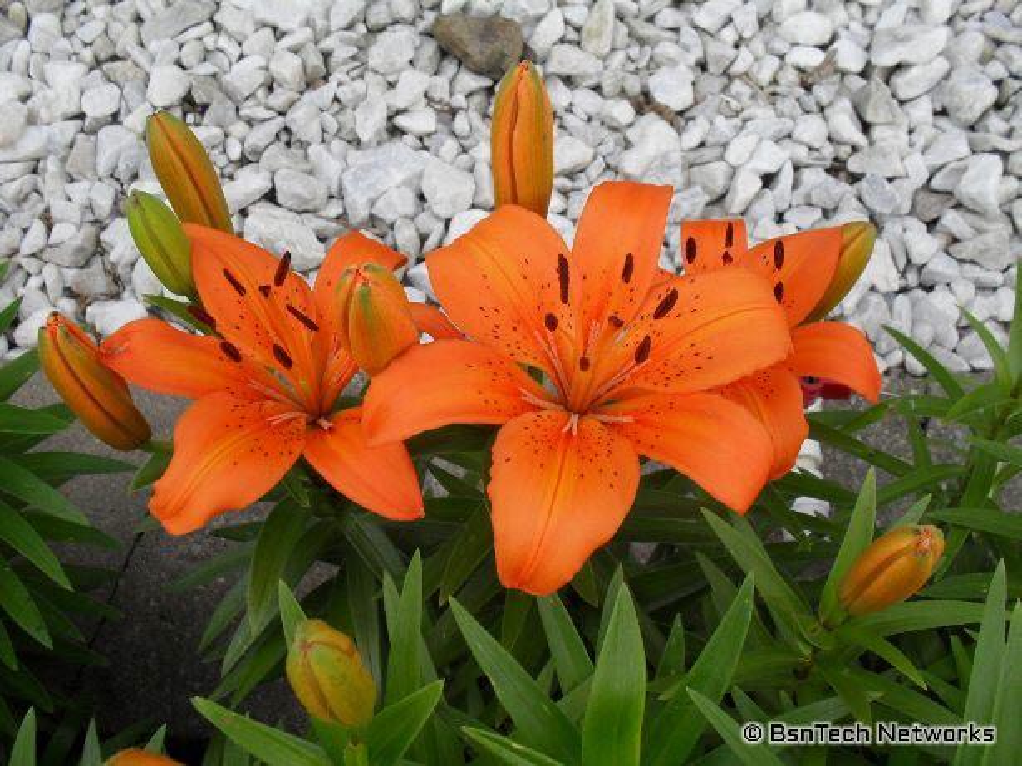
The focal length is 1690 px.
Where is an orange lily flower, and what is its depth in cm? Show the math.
Location: (589, 373)
Opposite edges: (373, 442), (781, 313)
Span in the image = sqrt((781 - 373)**2 + (442 - 313)**2) = 428 px
Actual span ~ 14.0 cm
Distance from the camera = focal length * actual span / span in the image = 1690 * 14.0 / 428 = 55.3 cm
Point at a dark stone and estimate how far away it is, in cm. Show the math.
Location: (481, 42)
Opposite edges: (432, 29), (520, 54)
Span in the image = sqrt((520 - 432)**2 + (54 - 29)**2) = 91 px
Actual span ~ 7.0 cm
Distance from the camera = focal length * actual span / span in the image = 1690 * 7.0 / 91 = 130.0 cm
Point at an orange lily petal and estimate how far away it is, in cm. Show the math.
Location: (557, 497)
Opposite edges: (522, 589), (585, 417)
Span in the image = sqrt((585 - 522)**2 + (589 - 417)**2) = 183 px
Actual span ~ 5.6 cm
Distance from the camera = focal length * actual span / span in the image = 1690 * 5.6 / 183 = 51.7 cm
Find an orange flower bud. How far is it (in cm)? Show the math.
Location: (522, 140)
Opposite edges: (522, 62), (524, 206)
Span in the image = sqrt((524 - 522)**2 + (206 - 62)**2) = 144 px
Actual span ~ 5.0 cm
Distance from the camera = focal length * actual span / span in the image = 1690 * 5.0 / 144 = 58.7 cm
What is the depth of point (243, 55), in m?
1.317
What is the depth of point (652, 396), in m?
0.557
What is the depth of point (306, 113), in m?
1.276
